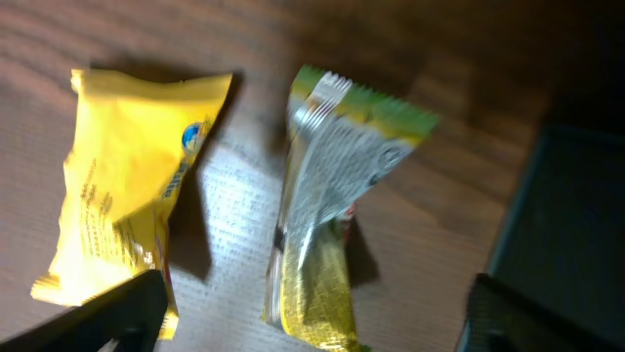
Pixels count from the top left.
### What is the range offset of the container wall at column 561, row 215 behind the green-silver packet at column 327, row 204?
32 mm

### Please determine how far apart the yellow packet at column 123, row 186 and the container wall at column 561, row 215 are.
183 mm

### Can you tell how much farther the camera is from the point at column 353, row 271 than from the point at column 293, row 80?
27 mm

